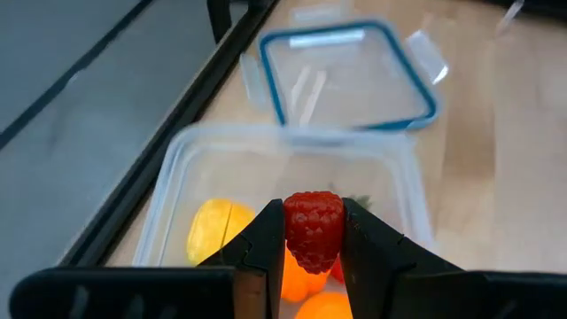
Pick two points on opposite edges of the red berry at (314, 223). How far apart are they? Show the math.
Actual span ≈ 2.7 cm
Opposite edges: (313, 192), (317, 273)
Span in the image = sqrt((317 - 313)^2 + (273 - 192)^2) = 81 px
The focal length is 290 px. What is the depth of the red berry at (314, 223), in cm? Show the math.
Distance from the camera = focal length * actual span / span in the image = 290 * 2.7 / 81 = 9.7 cm
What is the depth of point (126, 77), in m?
1.484
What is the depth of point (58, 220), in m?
1.107
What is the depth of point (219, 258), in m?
0.063
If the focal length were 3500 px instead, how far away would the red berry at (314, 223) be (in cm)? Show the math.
Distance from the camera = focal length * actual span / span in the image = 3500 * 2.7 / 81 = 116.7 cm
